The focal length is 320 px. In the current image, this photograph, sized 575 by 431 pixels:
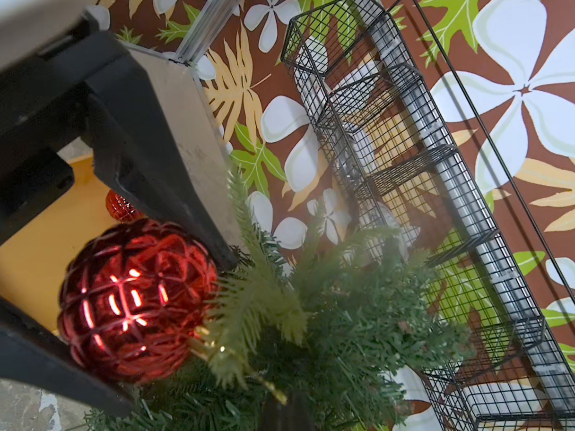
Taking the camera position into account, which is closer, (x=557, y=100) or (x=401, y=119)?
(x=557, y=100)

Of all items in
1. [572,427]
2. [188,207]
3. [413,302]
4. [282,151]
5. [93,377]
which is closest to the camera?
[93,377]

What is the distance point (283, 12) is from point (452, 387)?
2.253 feet

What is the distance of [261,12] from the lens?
0.664 meters

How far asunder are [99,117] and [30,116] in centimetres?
2.0

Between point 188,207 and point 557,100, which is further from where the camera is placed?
point 557,100

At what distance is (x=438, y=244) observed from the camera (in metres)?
0.489

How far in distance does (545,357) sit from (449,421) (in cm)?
19.0

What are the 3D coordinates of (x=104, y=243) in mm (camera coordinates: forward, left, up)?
(102, 59, -8)

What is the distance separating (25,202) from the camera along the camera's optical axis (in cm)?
12.0

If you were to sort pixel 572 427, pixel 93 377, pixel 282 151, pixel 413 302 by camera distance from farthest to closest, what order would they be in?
1. pixel 282 151
2. pixel 572 427
3. pixel 413 302
4. pixel 93 377

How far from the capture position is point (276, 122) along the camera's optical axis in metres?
0.665

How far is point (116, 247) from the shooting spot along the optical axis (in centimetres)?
10.1

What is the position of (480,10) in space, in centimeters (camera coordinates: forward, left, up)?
(43.4, -25.6, 25.3)

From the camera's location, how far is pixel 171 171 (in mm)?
112

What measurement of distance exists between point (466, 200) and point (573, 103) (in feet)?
0.494

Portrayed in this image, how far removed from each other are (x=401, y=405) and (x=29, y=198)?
21.9cm

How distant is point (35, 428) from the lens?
1.060 ft

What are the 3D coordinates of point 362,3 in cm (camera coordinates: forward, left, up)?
(50.8, -11.6, 30.8)

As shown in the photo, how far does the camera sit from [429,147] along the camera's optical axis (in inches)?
18.24

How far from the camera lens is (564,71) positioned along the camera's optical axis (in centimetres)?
38.7

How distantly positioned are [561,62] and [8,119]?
523mm
